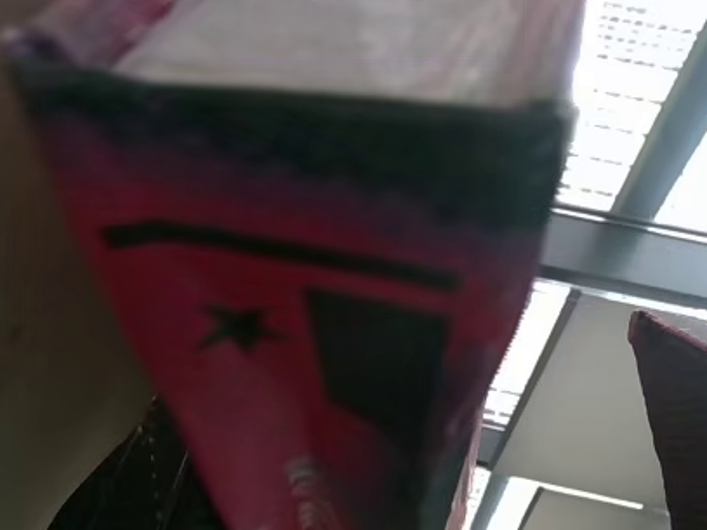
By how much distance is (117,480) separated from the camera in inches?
2.65

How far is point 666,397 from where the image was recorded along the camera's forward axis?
90 millimetres

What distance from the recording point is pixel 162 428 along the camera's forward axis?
71mm

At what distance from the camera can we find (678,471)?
0.09m

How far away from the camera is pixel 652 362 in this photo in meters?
0.10

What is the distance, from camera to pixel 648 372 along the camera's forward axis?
96mm
